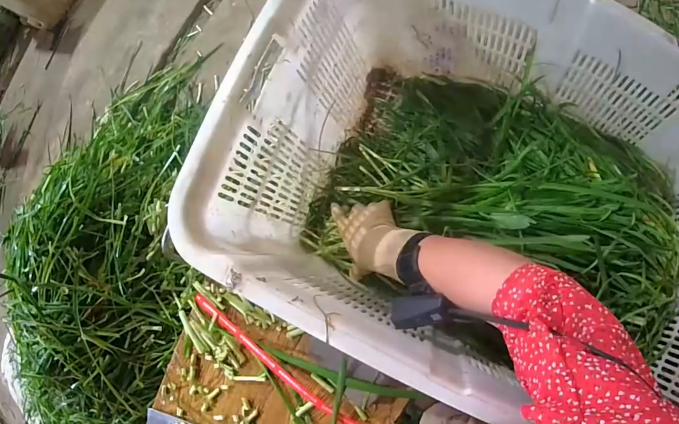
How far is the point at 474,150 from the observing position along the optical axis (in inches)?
23.47

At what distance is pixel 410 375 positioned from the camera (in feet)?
1.027

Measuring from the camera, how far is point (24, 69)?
1.173m

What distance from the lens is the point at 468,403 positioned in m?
0.296

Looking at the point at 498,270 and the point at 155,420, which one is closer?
the point at 498,270

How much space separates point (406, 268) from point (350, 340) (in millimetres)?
131

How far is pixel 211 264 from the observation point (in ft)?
1.218

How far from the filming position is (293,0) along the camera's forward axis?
427 mm

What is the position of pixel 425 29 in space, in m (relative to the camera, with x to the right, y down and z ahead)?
(0.146, -0.297, 0.576)

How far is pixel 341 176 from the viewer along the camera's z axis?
0.721 m

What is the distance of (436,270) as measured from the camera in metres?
0.400

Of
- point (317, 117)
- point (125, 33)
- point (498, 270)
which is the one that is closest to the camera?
point (498, 270)

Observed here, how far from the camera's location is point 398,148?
2.224 feet

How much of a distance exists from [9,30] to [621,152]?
90.92 inches

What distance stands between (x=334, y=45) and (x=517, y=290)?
451 millimetres

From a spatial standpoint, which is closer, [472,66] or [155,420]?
[155,420]

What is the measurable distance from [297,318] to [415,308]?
5.57 inches

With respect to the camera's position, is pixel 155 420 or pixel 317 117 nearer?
pixel 155 420

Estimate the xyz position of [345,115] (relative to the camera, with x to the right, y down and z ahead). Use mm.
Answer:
(14, -179, 709)

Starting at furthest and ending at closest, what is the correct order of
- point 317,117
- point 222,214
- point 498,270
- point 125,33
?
point 125,33 → point 317,117 → point 222,214 → point 498,270

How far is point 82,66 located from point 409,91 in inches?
42.71

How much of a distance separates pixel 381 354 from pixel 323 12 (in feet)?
1.466

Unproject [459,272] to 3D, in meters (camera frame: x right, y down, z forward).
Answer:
(0.124, 0.060, 0.384)
